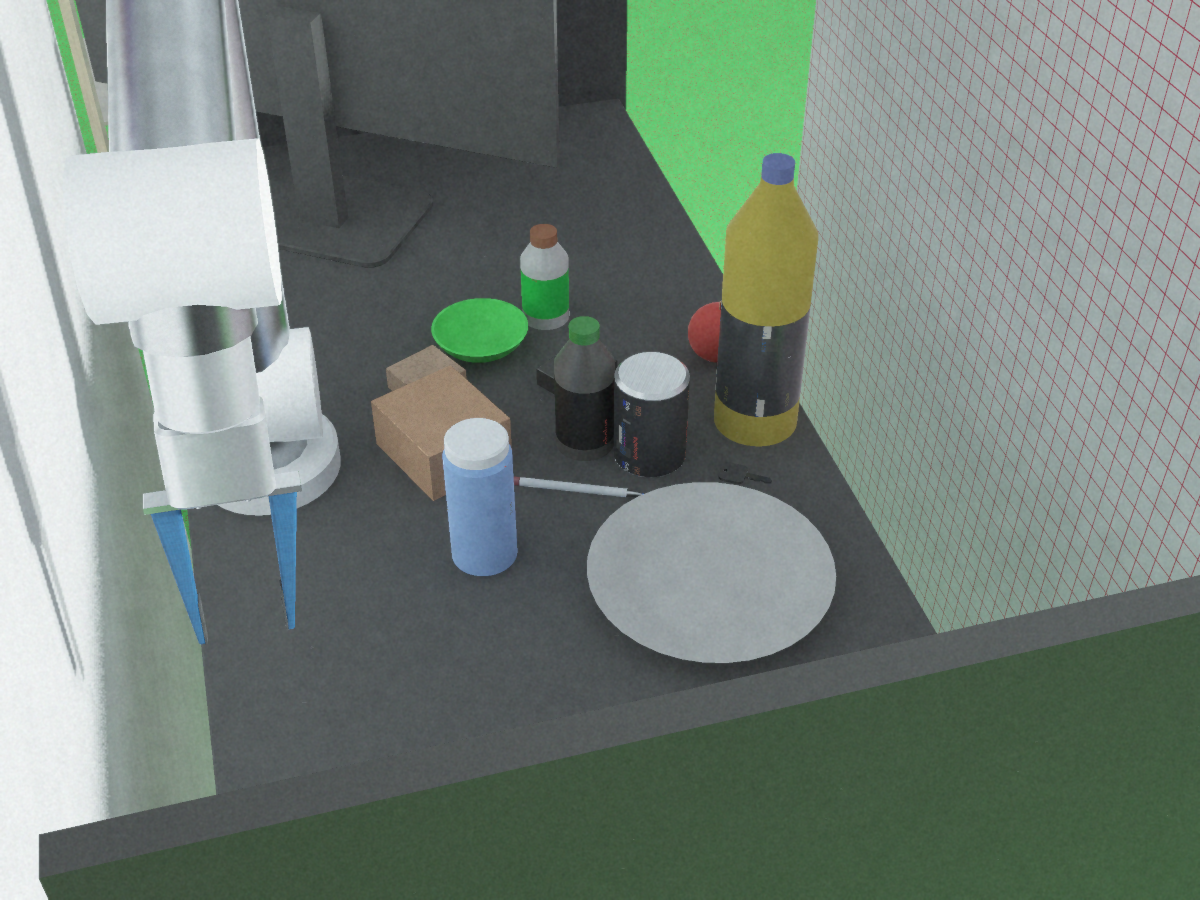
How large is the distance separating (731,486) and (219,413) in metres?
0.605

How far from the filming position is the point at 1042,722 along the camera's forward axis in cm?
67.8

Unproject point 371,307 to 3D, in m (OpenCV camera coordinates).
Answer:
(-0.265, -0.165, 1.707)

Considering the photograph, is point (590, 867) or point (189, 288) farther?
point (189, 288)

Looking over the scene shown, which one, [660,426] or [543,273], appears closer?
[660,426]

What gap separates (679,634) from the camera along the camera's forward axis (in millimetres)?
1324

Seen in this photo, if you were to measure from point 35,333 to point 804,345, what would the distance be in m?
0.718

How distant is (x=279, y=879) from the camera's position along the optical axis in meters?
0.596

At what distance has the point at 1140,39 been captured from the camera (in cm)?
137.1

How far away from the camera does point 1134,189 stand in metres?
1.423

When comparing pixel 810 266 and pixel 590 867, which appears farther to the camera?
pixel 810 266

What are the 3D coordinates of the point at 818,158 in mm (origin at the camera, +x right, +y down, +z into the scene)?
(324, -433, 2184)

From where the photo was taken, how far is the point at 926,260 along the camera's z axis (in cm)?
189.3

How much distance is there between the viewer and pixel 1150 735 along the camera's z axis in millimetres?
713

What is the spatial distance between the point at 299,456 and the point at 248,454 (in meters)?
0.450

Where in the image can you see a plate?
[711,572]

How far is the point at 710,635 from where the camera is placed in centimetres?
132.7

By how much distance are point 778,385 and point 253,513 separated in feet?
1.754
